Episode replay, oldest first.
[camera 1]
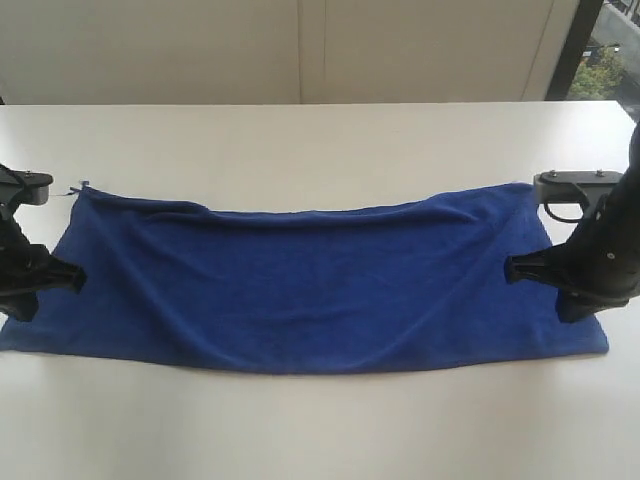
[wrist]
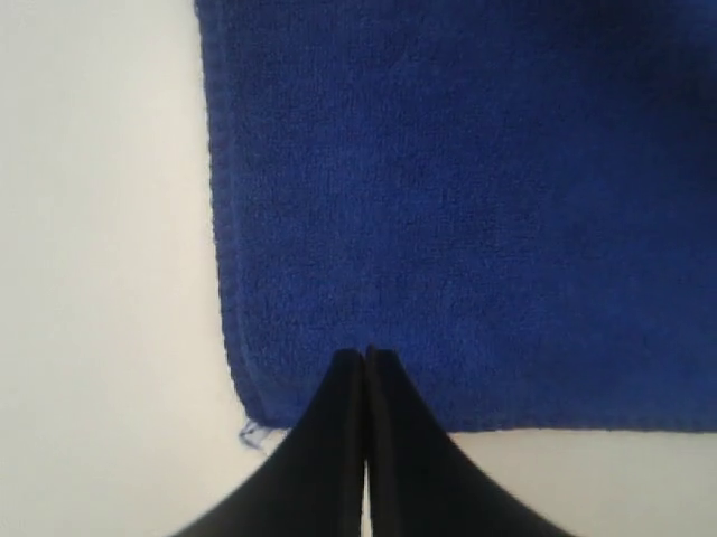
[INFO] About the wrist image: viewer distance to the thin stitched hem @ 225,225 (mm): 154
